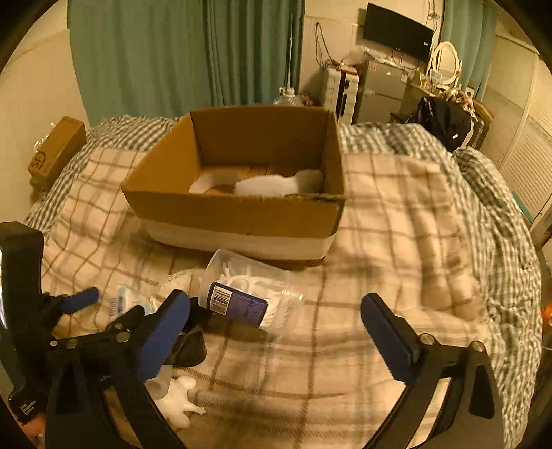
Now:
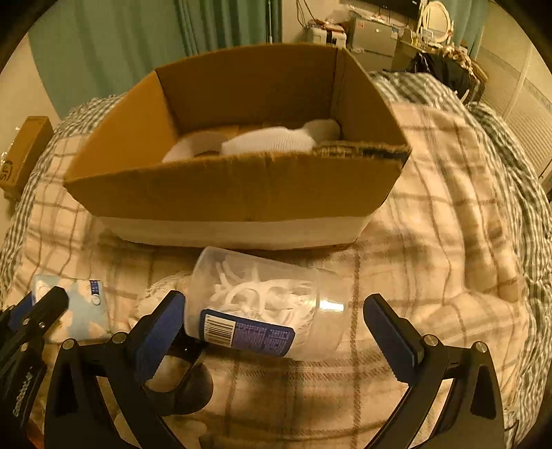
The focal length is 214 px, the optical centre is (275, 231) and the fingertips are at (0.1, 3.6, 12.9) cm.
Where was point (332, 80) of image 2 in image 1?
[323, 138]
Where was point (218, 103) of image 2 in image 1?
[236, 147]
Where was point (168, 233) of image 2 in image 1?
[190, 238]
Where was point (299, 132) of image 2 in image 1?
[289, 180]
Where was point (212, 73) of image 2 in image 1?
[234, 123]
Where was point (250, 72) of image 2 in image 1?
[263, 126]
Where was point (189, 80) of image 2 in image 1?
[215, 126]
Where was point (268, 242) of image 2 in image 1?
[260, 251]
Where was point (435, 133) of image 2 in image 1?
[407, 179]
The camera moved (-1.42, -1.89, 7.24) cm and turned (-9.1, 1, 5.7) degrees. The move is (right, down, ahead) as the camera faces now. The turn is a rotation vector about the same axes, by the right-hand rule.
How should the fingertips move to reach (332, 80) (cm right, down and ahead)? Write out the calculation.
Match in image 1: (323, 138)
Lens distortion: too large to triangulate
Depth ≈ 19.0 cm
Right of the camera ≈ 6.4 cm
Down from the camera ≈ -17.0 cm
Offset = (right, down, depth) - fingertips = (6.4, -17.0, 19.0) - (0.1, 3.6, 12.9) = (6.3, -20.6, 6.1) cm
Between the fingers? no
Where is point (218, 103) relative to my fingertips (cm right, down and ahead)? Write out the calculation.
Match in image 1: (236, 147)
Lens distortion: too large to triangulate
Depth ≈ 22.1 cm
Right of the camera ≈ -7.0 cm
Down from the camera ≈ -15.8 cm
Offset = (right, down, depth) - fingertips = (-7.0, -15.8, 22.1) - (0.1, 3.6, 12.9) = (-7.1, -19.4, 9.2) cm
Between the fingers? no
